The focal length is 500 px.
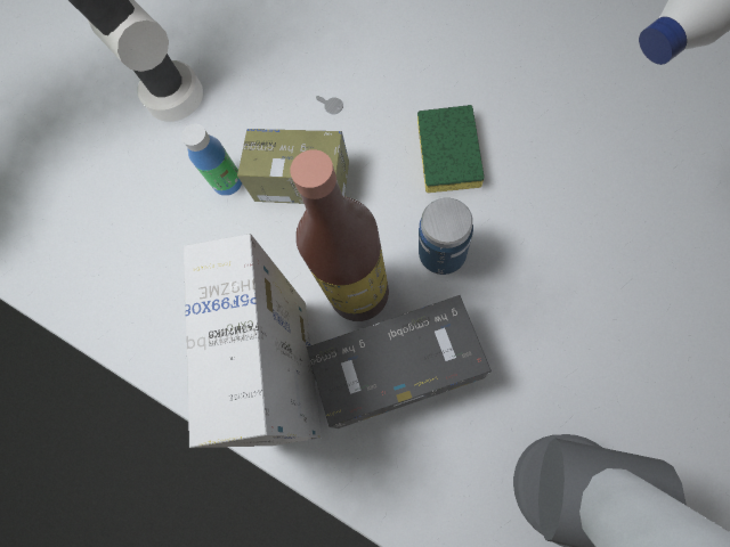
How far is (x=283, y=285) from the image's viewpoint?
515 millimetres

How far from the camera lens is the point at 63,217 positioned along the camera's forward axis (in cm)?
70.8

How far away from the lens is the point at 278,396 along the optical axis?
16.52 inches

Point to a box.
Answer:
(277, 156)

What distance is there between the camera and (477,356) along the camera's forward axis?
525 mm

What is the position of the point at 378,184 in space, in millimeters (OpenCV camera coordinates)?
(18, -122, 676)

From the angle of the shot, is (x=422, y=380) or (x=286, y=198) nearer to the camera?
(x=422, y=380)

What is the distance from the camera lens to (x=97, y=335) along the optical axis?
0.645 meters

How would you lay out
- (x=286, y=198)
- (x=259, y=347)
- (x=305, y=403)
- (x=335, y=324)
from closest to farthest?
1. (x=259, y=347)
2. (x=305, y=403)
3. (x=335, y=324)
4. (x=286, y=198)

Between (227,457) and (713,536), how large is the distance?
53.23 inches

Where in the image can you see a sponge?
(449, 149)

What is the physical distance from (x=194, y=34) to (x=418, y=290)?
55.5 cm

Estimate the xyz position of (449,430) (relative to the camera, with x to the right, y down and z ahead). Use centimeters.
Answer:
(9.7, 17.8, 56.5)

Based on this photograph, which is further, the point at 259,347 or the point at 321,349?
the point at 321,349

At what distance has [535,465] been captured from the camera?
513 mm

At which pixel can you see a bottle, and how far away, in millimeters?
[339, 241], 413 millimeters

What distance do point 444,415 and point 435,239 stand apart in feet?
0.667

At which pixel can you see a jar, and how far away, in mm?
(445, 235), 533 mm

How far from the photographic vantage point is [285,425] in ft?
1.394

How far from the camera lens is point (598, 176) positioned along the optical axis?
648 millimetres

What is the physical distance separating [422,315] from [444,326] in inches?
1.04
